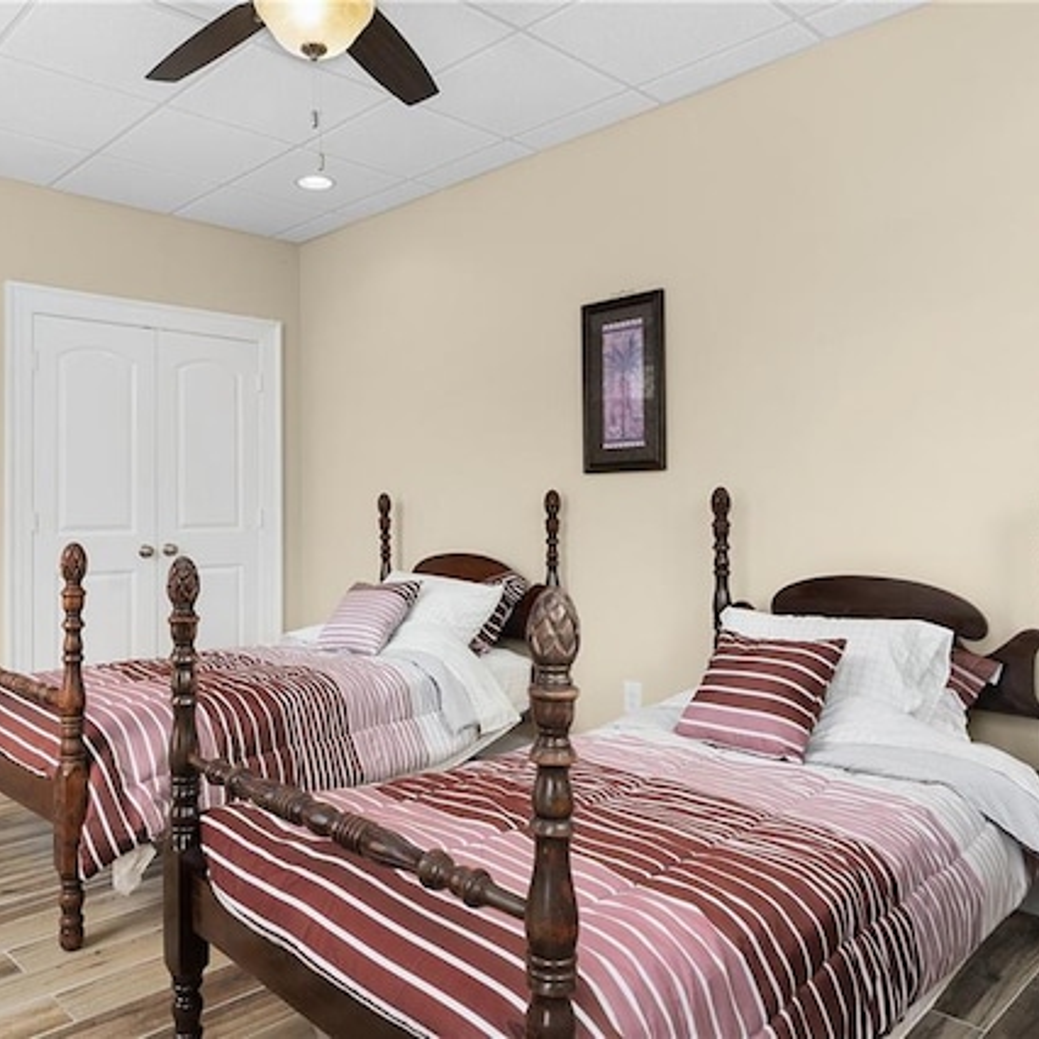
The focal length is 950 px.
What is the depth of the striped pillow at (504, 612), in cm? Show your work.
Edge pixels: (518, 573), (473, 651)
Physical size ≈ 39.3 cm
Size in pixels = √((518 − 473)² + (651 − 573)²) = 90 px
Distance from the camera = focal length × physical size / size in pixels = 950 × 39.3 / 90 = 414.8 cm
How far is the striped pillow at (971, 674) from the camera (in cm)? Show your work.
Edge pixels: (987, 655), (967, 709)
Physical size ≈ 16.6 cm
Size in pixels = √((987 − 967)² + (709 − 655)²) = 58 px
Distance from the camera = focal length × physical size / size in pixels = 950 × 16.6 / 58 = 271.9 cm
